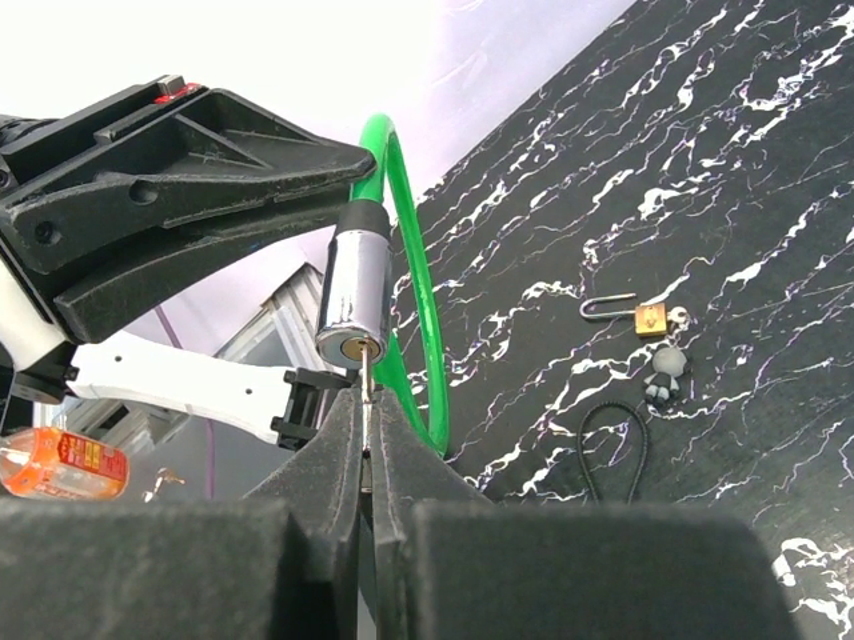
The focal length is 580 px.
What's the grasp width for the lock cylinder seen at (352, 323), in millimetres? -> A grasp on the lock cylinder seen at (352, 323) requires a jaw opening of about 20 millimetres.
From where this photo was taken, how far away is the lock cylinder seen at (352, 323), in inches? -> In camera coordinates, the lock cylinder seen at (352, 323) has a depth of 6.2 inches.
